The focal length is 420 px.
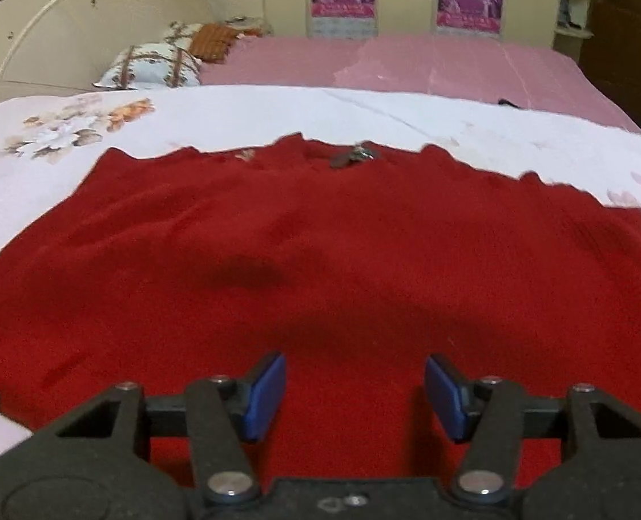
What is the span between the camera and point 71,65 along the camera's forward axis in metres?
1.303

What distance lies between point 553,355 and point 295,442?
12.1cm

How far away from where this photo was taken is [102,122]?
0.473 metres

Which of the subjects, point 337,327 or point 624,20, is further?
point 624,20

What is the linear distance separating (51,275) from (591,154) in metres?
0.472

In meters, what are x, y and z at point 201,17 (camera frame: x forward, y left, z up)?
(2.142, 0.728, 1.419)

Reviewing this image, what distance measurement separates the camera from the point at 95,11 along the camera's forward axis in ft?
4.381

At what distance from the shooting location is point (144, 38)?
167.9cm

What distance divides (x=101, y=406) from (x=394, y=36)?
2087 millimetres

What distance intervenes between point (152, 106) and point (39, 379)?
406mm

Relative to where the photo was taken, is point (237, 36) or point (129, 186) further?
point (237, 36)

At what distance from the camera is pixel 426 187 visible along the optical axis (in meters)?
0.285

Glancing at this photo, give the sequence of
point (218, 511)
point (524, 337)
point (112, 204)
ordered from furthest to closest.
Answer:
point (112, 204)
point (524, 337)
point (218, 511)

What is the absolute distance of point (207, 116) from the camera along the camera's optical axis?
448 millimetres

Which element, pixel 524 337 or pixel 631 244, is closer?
pixel 524 337

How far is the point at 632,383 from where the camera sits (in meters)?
0.153

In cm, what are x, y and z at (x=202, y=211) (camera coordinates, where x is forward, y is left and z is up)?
(26.1, 7.5, 3.1)

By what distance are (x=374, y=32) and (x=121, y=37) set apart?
1.509 metres

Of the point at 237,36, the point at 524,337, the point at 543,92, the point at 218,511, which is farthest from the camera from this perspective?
the point at 237,36

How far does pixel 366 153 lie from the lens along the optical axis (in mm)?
337

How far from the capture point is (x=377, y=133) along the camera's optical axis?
38.8cm

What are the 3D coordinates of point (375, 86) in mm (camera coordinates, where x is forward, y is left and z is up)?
(1146, -152, 499)

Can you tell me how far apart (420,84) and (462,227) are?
1071 mm
